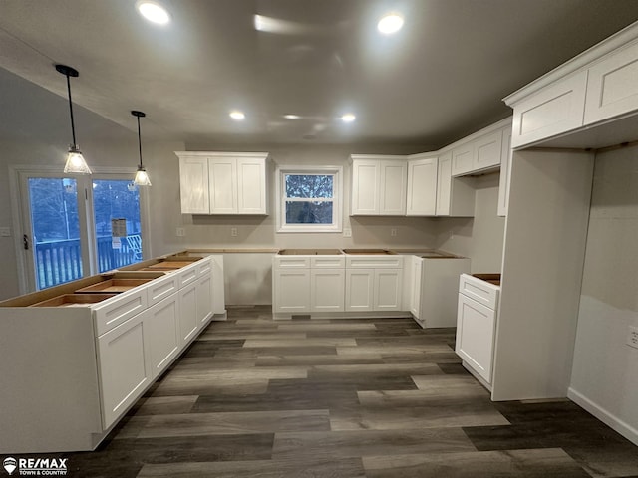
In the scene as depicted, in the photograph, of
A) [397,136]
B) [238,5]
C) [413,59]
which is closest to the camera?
[238,5]

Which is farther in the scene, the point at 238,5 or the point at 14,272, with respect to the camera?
the point at 14,272

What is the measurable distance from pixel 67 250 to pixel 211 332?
287cm

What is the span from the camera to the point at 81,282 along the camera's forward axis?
6.45 feet

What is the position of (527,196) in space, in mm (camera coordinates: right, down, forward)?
(1533, -311, 1811)

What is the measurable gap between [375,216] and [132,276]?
3195 millimetres

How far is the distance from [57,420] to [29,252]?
372cm

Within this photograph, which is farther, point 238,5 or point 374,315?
point 374,315

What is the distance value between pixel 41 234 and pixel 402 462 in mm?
5429

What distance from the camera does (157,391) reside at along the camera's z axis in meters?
2.01

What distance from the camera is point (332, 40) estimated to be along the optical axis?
59.3 inches

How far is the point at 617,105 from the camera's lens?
3.81 ft

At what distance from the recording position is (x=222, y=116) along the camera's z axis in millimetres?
2693

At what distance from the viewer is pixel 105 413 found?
1.48 meters

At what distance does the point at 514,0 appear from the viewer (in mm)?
1210

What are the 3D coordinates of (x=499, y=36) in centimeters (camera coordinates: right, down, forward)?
(107, -120, 145)

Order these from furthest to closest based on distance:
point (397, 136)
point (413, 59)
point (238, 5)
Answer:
point (397, 136) → point (413, 59) → point (238, 5)

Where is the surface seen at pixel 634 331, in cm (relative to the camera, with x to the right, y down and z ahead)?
(200, 59, 157)

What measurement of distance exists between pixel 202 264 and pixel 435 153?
3.31 meters

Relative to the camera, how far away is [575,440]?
1585 mm

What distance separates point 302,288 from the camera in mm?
3393

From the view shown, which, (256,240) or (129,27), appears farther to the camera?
(256,240)

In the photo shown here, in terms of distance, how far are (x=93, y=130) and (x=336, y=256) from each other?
12.1 ft
